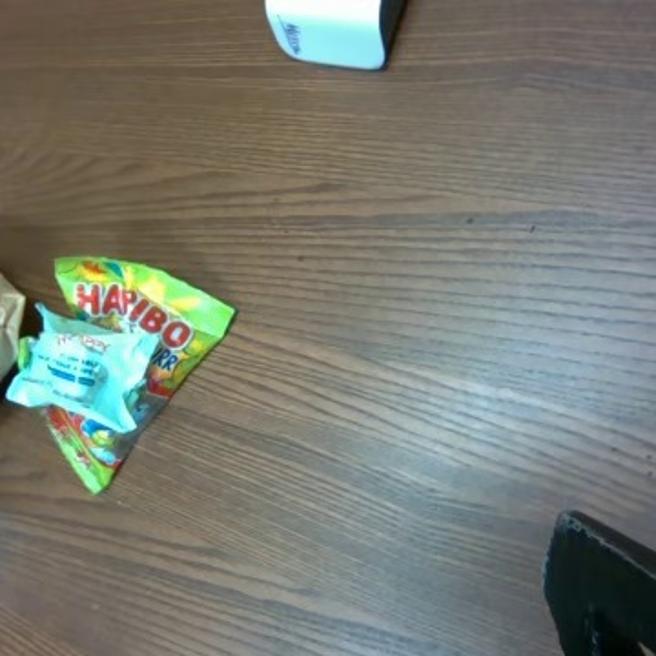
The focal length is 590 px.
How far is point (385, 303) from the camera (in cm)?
41.4
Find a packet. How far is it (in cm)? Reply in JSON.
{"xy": [82, 363], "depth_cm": 40.7}
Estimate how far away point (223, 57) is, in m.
0.508
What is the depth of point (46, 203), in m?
0.567
